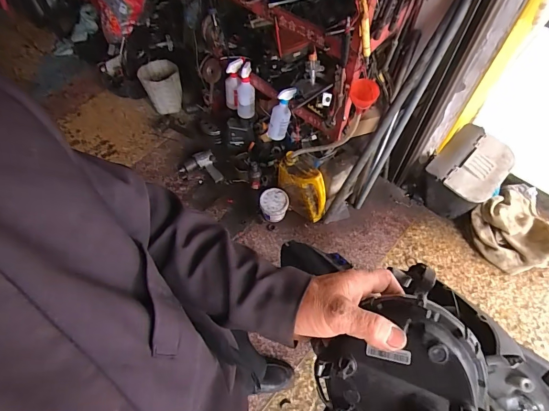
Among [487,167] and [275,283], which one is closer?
[275,283]

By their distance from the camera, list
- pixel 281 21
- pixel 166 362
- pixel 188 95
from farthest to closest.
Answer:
pixel 188 95 → pixel 281 21 → pixel 166 362

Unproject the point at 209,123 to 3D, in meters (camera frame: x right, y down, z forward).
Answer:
(-0.324, -0.407, 1.758)

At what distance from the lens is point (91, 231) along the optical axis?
224 mm

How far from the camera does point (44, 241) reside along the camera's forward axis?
0.634ft

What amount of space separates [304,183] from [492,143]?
872 mm

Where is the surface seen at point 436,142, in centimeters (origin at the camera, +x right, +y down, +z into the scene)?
(67.6, -26.4, 147.7)

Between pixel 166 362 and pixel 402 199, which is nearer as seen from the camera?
pixel 166 362

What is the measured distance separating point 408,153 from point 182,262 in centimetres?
140.2

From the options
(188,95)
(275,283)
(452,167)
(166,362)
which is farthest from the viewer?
(188,95)

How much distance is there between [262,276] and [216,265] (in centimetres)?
5.1

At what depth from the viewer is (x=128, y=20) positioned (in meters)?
1.908

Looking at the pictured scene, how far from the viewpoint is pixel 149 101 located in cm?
188.9

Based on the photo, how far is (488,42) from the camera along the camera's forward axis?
3.562 ft

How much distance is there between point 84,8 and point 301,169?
1792 mm

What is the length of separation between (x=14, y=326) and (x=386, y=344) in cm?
25.2

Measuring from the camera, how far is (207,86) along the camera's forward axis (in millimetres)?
1623

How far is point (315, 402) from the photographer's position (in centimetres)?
123.5

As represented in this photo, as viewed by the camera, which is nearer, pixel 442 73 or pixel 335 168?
pixel 442 73

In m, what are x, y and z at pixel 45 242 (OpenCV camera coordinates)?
(-0.125, 0.020, 0.194)

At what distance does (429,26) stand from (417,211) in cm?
75.6

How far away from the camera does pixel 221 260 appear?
13.71 inches

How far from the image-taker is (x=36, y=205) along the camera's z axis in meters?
0.197
